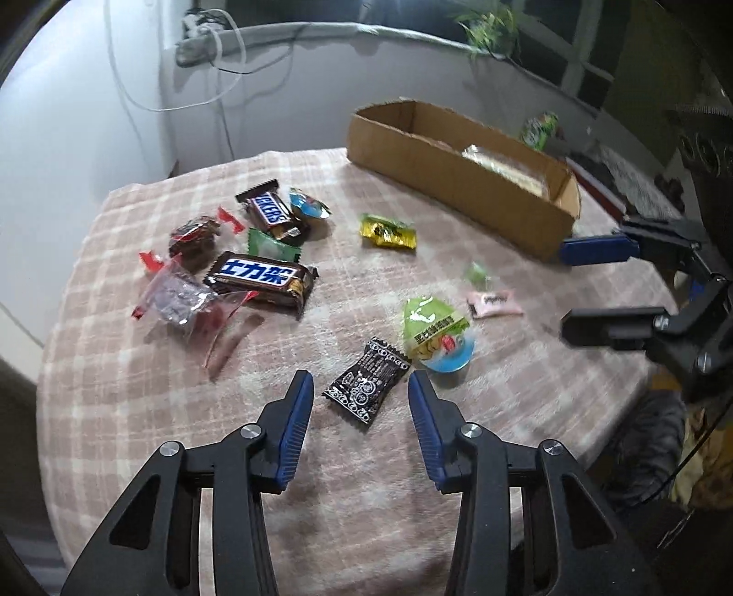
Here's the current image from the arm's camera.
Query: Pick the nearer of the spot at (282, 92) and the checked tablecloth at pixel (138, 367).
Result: The checked tablecloth at pixel (138, 367)
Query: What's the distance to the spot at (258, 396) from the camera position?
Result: Roughly 14.2 cm
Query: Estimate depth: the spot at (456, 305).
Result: Roughly 19.3 cm
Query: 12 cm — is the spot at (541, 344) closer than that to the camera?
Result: No
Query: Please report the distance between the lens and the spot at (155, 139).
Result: Roughly 39.9 cm
